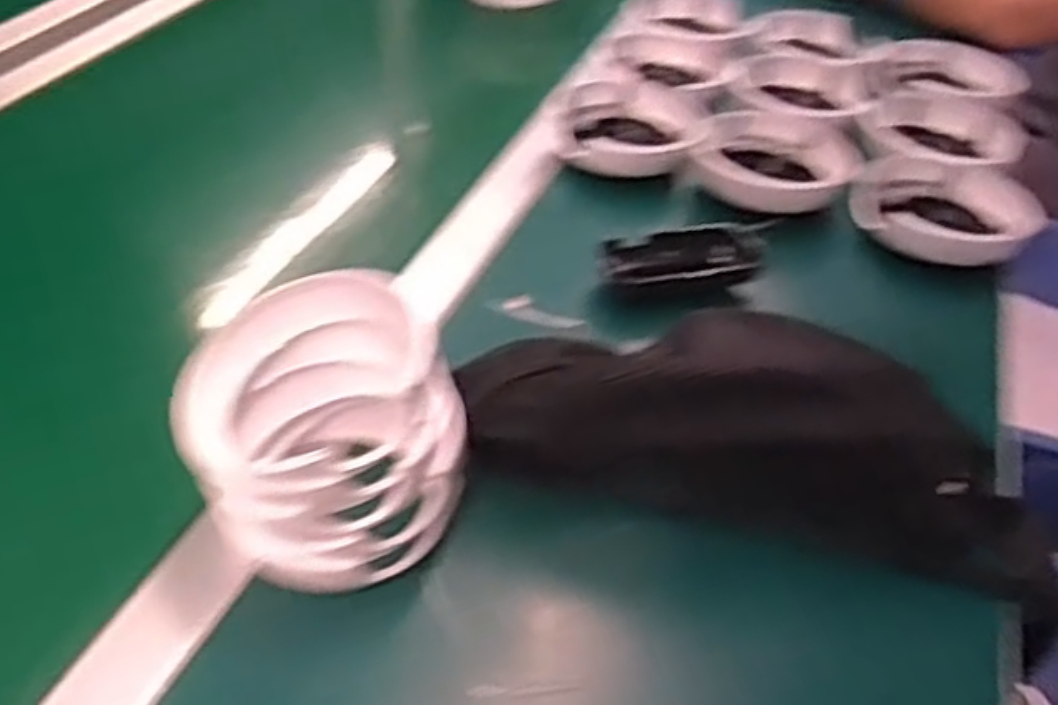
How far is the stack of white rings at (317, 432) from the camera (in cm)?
48.6
